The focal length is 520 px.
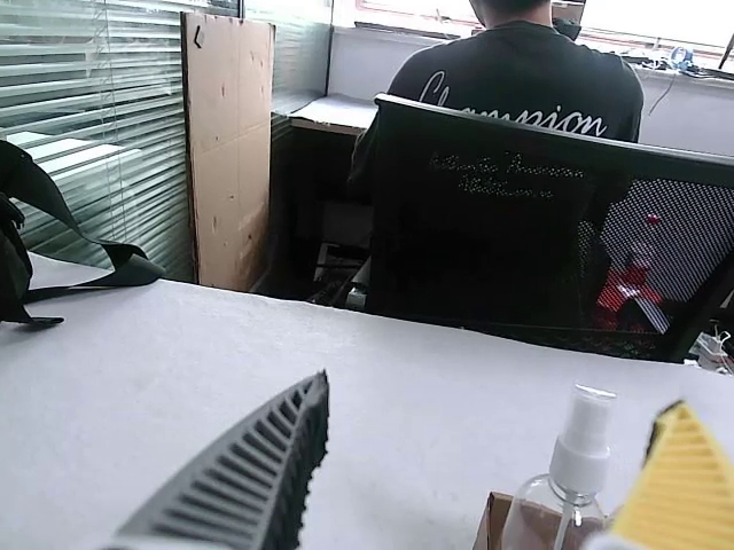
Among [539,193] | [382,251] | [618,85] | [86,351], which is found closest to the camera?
[86,351]

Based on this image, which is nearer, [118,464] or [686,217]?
[118,464]

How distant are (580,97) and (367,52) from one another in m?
1.317

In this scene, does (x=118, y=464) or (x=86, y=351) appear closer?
(x=118, y=464)

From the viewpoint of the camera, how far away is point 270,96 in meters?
1.378

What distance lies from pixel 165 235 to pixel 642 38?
1.984 metres

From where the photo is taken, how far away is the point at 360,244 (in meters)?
2.006

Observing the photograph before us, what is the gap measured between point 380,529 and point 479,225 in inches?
15.91

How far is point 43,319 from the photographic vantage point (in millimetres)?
452

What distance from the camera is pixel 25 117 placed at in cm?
65.3

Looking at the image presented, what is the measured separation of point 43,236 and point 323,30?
1.485m

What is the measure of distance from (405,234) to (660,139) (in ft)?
5.680

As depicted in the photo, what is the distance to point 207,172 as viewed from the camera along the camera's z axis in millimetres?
1077

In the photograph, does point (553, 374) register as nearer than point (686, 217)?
Yes

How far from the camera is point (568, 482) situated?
222 mm

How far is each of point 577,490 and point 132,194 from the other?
863 millimetres

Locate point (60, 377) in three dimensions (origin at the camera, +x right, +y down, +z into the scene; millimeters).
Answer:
(-240, 79, 404)

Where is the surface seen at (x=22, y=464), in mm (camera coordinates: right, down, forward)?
(-220, 120, 328)

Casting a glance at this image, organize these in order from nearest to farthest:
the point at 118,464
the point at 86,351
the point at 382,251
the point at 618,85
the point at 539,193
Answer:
1. the point at 118,464
2. the point at 86,351
3. the point at 539,193
4. the point at 382,251
5. the point at 618,85

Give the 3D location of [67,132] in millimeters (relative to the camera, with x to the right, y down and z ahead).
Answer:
(-421, -201, 724)

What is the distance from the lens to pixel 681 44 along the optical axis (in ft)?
6.583

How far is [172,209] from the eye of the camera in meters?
1.023

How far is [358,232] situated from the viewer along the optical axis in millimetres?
1992
